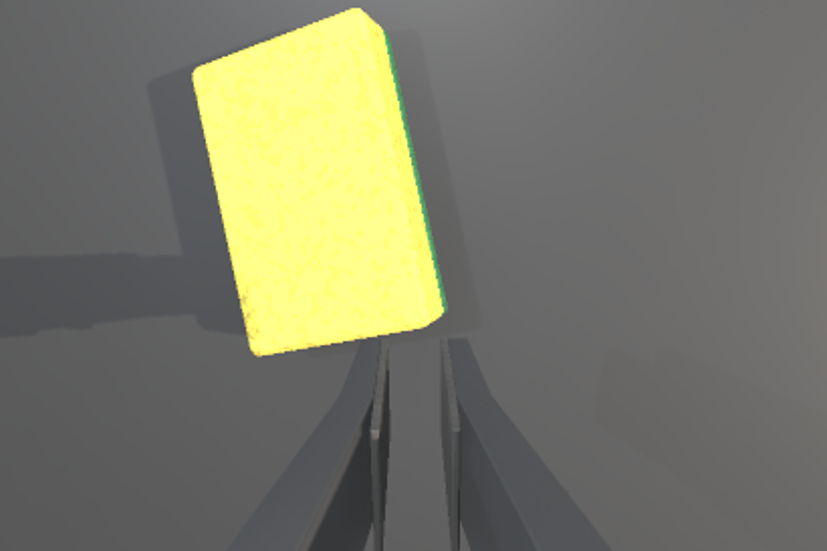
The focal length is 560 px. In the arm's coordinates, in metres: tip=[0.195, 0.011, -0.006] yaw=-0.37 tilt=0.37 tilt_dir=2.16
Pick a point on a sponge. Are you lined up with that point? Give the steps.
Sponge: at (319, 186)
Going straight down, the gripper lands at: (484, 321)
Gap right in the image ≈ -0.052 m
Gap up in the image ≈ 0.051 m
Image right, in the arm's axes = (cos(yaw), sin(yaw)) = (cos(-0.37), sin(-0.37)) = (0.932, -0.362)
Image up, in the arm's axes = (-sin(yaw), cos(yaw)) = (0.362, 0.932)
Move = gap right × image right + gap up × image up = -0.052 × (0.932, -0.362) + 0.051 × (0.362, 0.932) = (-0.030, 0.066) m
New position = tip + move = (0.195, 0.011) + (-0.030, 0.066) = (0.165, 0.077) m
Length of the move = √((-0.030)² + 0.066²) = 0.072 m
Lined up (within 0.02 m)? 0.072 ≥ 0.02, so no
